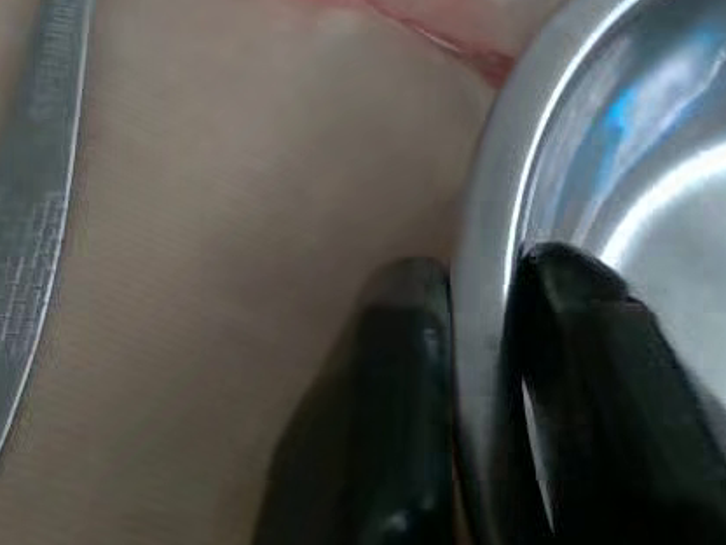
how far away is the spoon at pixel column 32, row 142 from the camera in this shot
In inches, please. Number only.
4.6
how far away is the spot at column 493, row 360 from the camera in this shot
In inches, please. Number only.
3.1
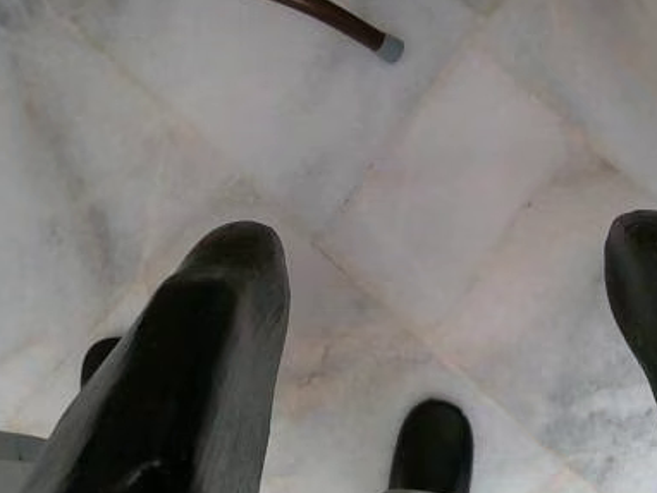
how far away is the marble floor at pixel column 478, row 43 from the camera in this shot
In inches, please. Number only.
27.2
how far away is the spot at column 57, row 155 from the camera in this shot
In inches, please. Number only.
29.1
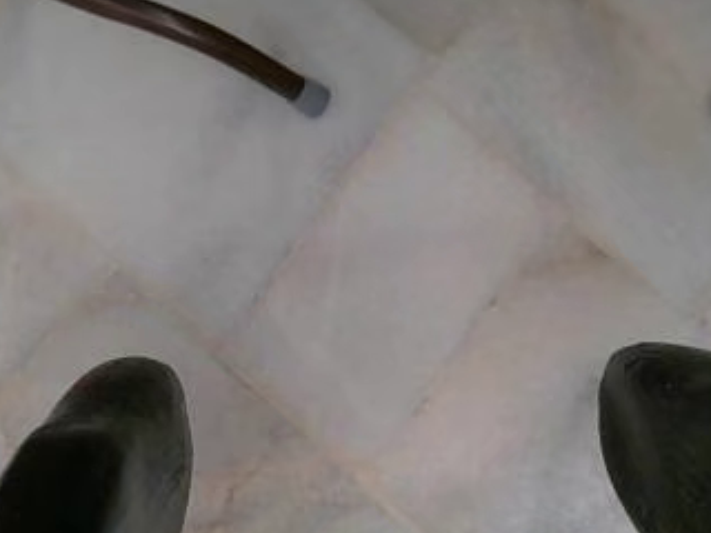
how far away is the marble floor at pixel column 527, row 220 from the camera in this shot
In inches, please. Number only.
27.3
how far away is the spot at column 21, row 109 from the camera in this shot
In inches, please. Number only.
28.3
